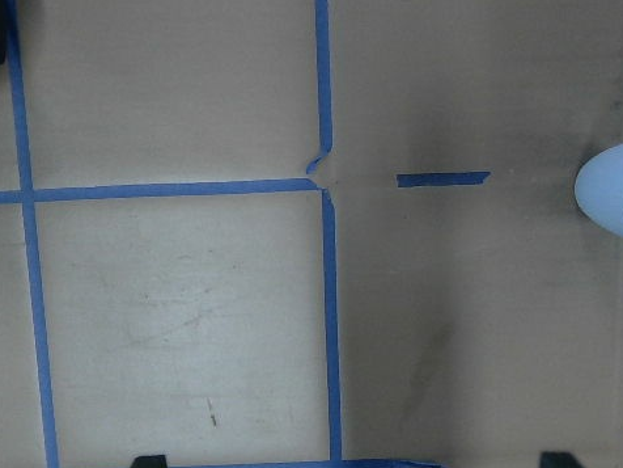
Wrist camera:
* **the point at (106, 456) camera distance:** 0.512 meters
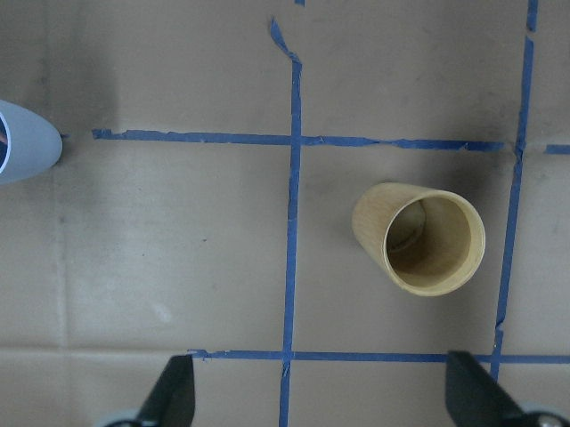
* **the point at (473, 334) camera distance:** 0.460 meters
